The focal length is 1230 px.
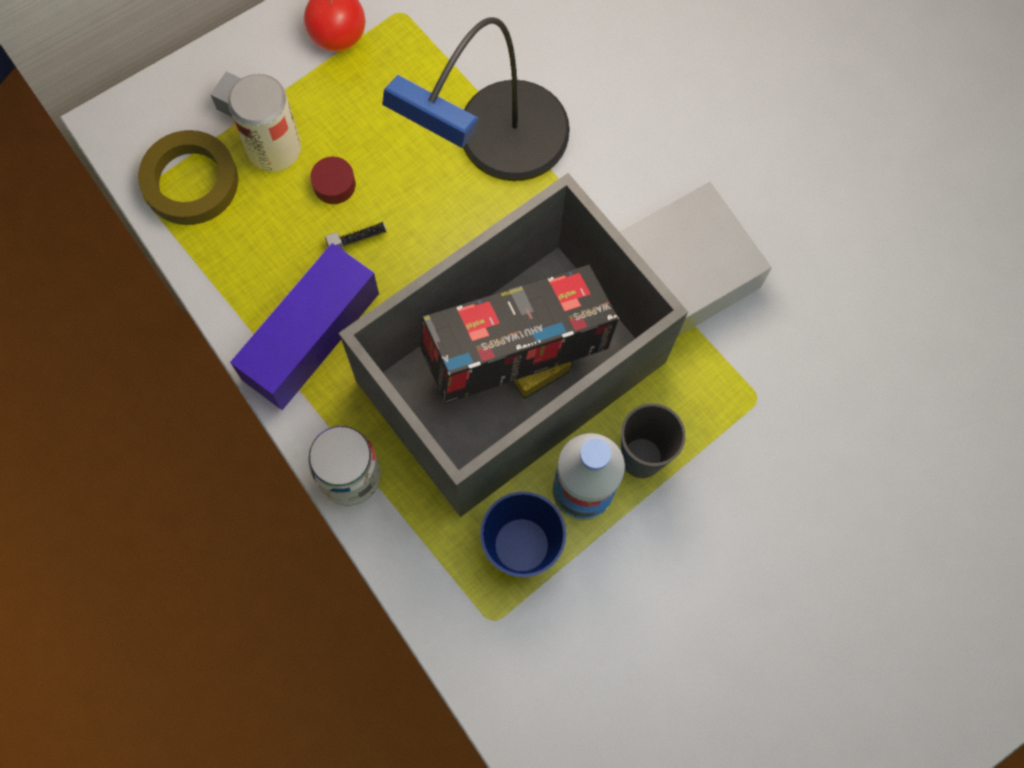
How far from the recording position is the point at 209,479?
2.25 metres

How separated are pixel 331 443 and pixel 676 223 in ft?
1.54

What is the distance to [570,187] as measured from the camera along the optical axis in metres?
1.31

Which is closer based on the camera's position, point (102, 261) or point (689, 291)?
point (689, 291)

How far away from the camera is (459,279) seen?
52.61 inches

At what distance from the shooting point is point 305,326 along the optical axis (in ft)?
4.50

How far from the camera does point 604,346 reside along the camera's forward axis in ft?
4.42

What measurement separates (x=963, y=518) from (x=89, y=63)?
1.21m

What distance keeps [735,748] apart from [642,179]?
672 mm

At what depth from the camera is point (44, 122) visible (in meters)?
2.46

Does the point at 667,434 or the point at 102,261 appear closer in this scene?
the point at 667,434

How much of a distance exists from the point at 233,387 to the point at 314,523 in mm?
304

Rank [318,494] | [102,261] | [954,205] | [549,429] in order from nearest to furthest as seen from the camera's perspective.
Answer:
[549,429] → [318,494] → [954,205] → [102,261]

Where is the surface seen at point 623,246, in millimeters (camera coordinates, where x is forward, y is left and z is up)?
(1295, -117, 144)

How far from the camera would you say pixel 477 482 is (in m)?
1.28

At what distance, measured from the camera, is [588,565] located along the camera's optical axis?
136.7 centimetres

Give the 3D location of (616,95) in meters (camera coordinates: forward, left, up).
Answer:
(1.540, -0.131, 0.360)
